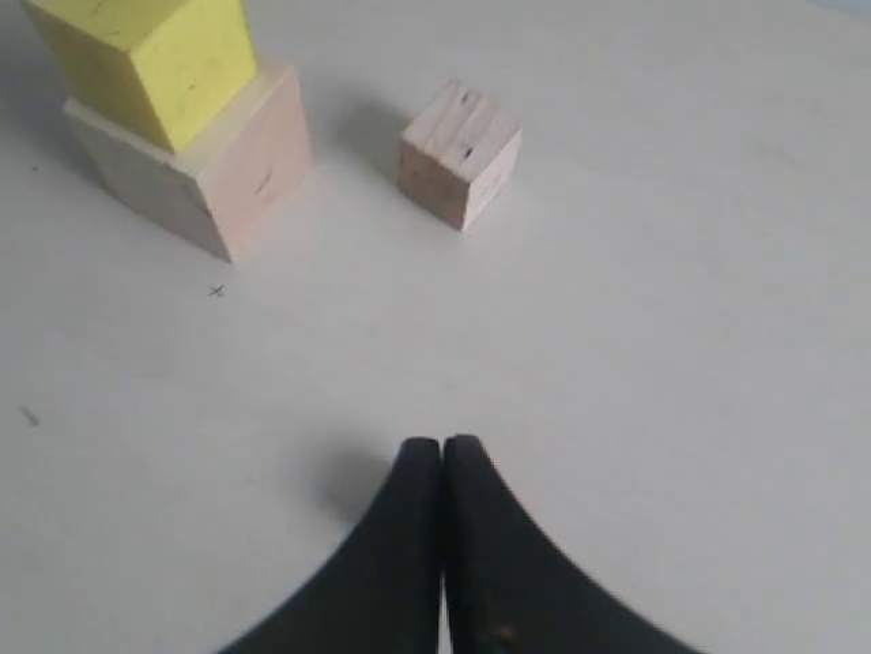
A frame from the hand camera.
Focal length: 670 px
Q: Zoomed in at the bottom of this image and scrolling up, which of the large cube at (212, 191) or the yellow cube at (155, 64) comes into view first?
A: The large cube
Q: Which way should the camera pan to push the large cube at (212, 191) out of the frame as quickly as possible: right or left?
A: Right
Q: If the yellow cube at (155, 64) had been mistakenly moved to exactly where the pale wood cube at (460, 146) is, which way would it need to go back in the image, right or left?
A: Left
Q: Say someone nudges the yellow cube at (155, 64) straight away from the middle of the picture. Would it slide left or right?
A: Left
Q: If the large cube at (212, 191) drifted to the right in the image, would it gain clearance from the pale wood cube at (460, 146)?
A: No
